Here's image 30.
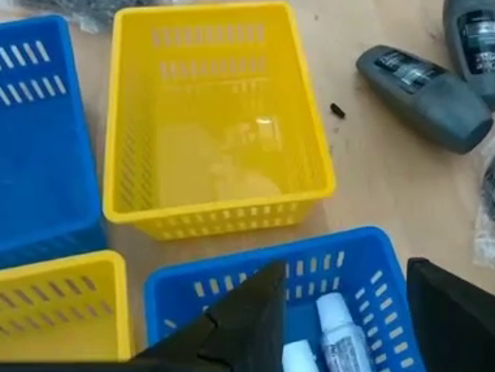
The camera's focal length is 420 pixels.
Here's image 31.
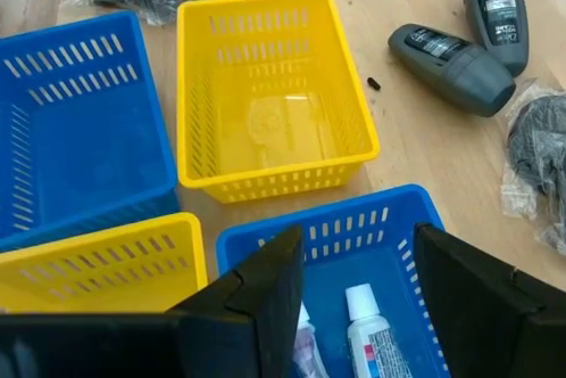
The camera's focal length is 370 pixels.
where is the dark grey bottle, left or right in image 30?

right

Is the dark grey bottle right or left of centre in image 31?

right

